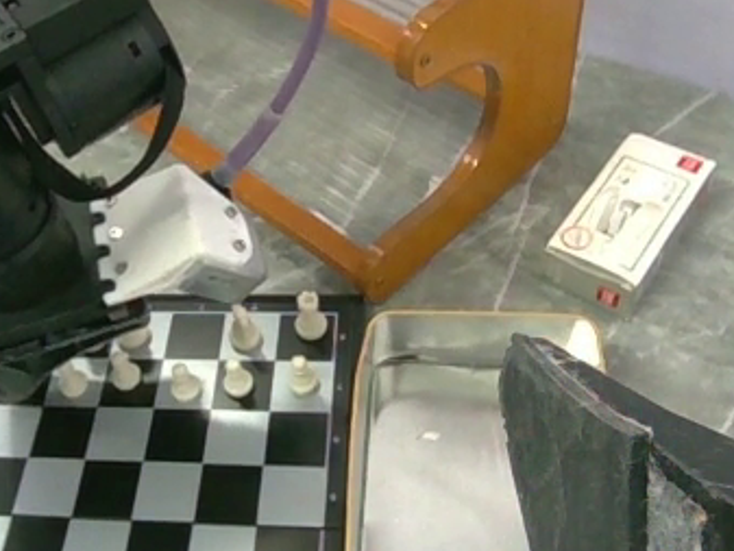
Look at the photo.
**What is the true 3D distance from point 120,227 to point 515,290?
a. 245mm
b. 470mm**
a. 245mm

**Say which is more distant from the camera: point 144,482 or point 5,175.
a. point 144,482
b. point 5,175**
a. point 144,482

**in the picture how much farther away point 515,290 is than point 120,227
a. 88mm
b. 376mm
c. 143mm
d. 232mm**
c. 143mm

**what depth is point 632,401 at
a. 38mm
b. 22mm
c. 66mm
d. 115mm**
d. 115mm

